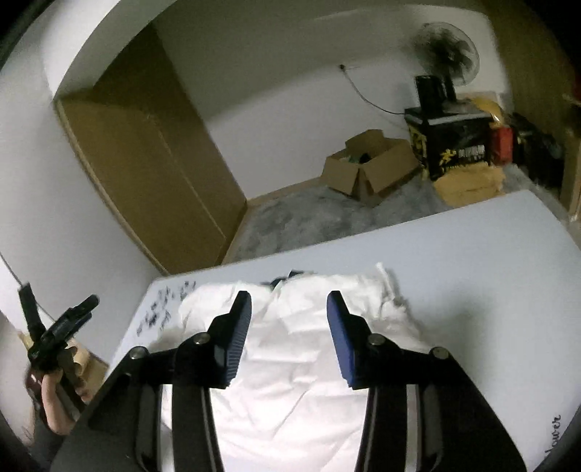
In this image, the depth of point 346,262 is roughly 19 inches.
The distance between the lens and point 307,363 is 12 inches.
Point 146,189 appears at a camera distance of 38 inches.
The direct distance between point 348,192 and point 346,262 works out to 32 inches.
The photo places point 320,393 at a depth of 10 inches.
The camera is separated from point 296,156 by 67 inches.
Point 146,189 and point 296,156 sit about 46 inches from each other.
